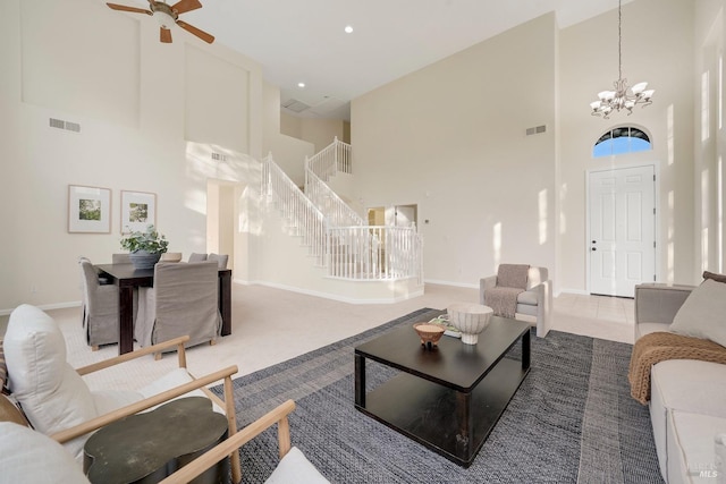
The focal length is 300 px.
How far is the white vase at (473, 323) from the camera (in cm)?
201.2
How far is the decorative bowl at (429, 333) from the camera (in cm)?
199.5
